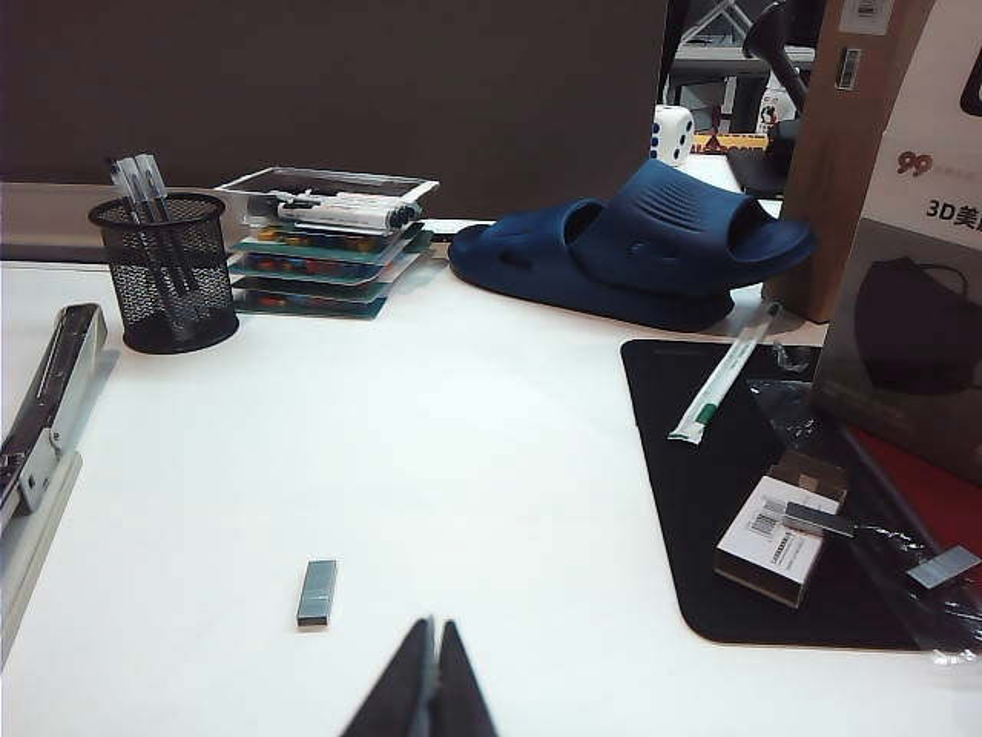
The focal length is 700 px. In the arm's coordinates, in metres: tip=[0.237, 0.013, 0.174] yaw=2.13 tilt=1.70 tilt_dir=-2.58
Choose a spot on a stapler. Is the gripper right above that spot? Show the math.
Stapler: at (39, 444)
Where the gripper would land: below the image
Error right in the image ≈ -0.236 m
Error up in the image ≈ 0.239 m
Image right, in the arm's axes = (cos(yaw), sin(yaw)) = (cos(2.13), sin(2.13)) = (-0.531, 0.848)
Image up, in the arm's axes = (-sin(yaw), cos(yaw)) = (-0.848, -0.531)
Move = error right × image right + error up × image up = -0.236 × (-0.531, 0.848) + 0.239 × (-0.848, -0.531) = (-0.077, -0.327) m
Target = tip + move = (0.237, 0.013) + (-0.077, -0.327) = (0.160, -0.314) m
Distance to move = √((-0.077)² + (-0.327)²) = 0.336 m
Lined up (within 0.02 m)? 0.336 ≥ 0.02, so no
